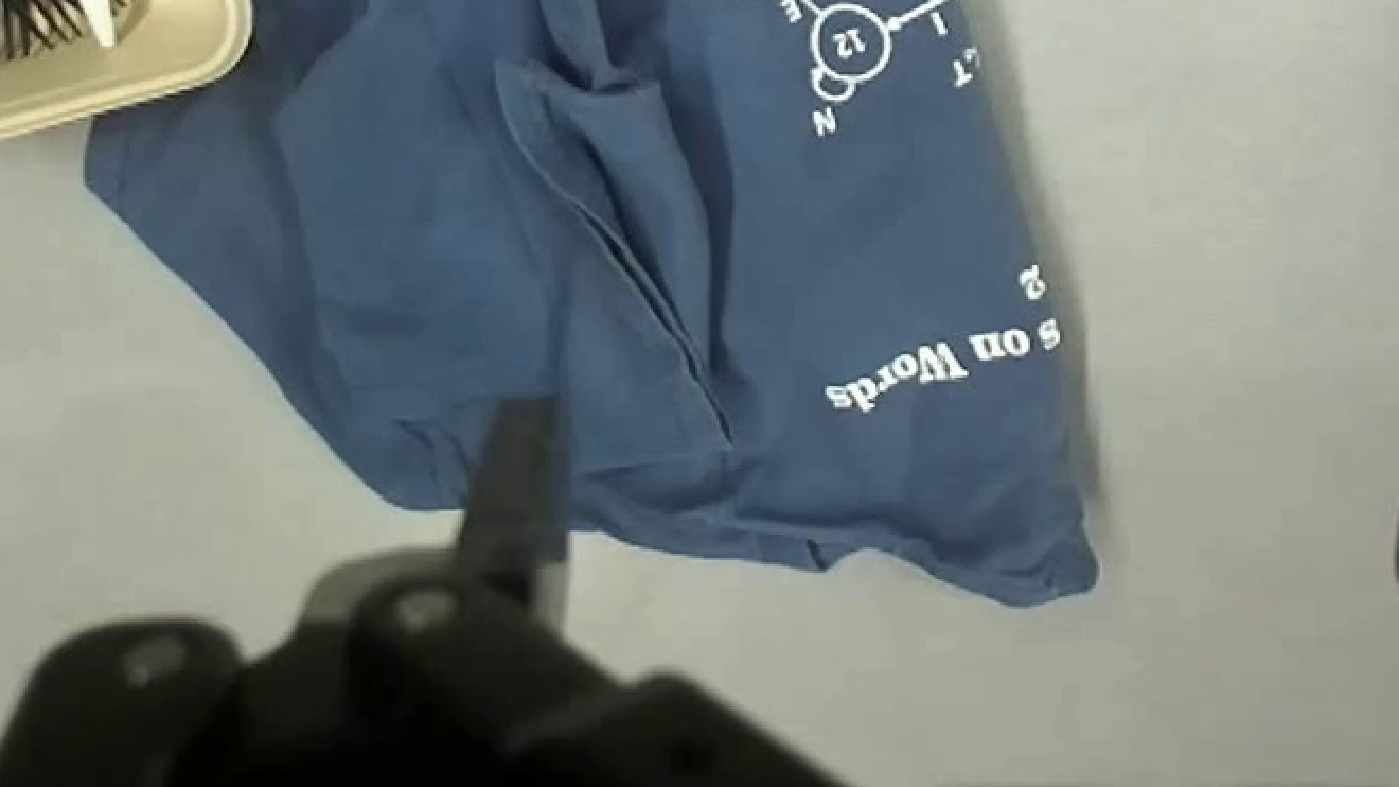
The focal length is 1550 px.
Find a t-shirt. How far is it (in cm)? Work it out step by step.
Location: (630, 77)
Opposite edges: (176, 277), (974, 29)
Size in pixels = √((974 − 176)² + (277 − 29)²) = 836 px
Actual size ≈ 32.3 cm
Depth = focal length × actual size ÷ size in pixels = 1550 × 32.3 ÷ 836 = 59.9 cm
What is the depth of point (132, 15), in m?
0.563
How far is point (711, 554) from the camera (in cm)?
63.5
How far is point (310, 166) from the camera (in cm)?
58.5
